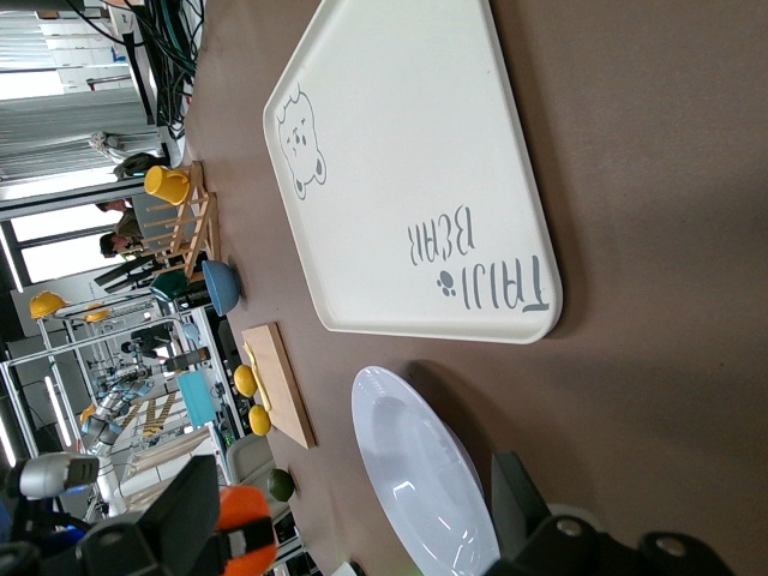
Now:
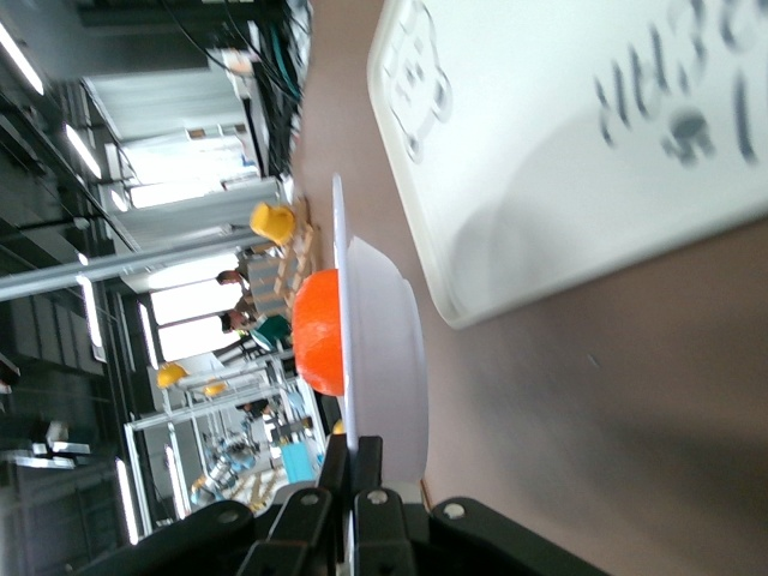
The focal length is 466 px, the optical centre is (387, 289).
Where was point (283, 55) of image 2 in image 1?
[173, 21]
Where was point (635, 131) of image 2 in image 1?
[425, 266]
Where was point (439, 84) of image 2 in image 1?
[318, 159]
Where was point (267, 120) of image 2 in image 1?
[155, 75]
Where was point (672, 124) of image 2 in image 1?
[440, 272]
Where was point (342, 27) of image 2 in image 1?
[237, 47]
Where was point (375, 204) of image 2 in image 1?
[268, 207]
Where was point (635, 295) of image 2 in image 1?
[427, 349]
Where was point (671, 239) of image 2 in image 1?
[439, 330]
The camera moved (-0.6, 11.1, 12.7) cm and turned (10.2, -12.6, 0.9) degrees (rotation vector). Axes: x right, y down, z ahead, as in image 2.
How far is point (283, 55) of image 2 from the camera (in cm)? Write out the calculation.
Match in image 1: (173, 21)
Lens distortion: small
Corrected for the turn = (173, 21) rotated by (-10.2, 12.6, -0.9) degrees = (296, 138)
Disparity in y = 138 - 55 = 83 px
Pixels from centre = 138 - 289 = -151 px
Depth = (focal length * move down - pixels from centre * move ahead) / disparity = (466 * 11.1 - (-151) * 12.7) / 83 = (5172.6 - (-1917.7)) / 83 = 7090.3 / 83 = 85.4 cm
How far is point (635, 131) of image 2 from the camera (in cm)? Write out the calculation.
Match in image 1: (425, 266)
Lens distortion: small
Corrected for the turn = (425, 266) rotated by (-10.2, 12.6, -0.9) degrees = (533, 349)
Disparity in y = 349 - 131 = 218 px
Pixels from centre = 349 - 289 = 60 px
Depth = (focal length * move down - pixels from centre * move ahead) / disparity = (466 * 11.1 - 60 * 12.7) / 218 = (5172.6 - 762) / 218 = 4410.6 / 218 = 20.2 cm
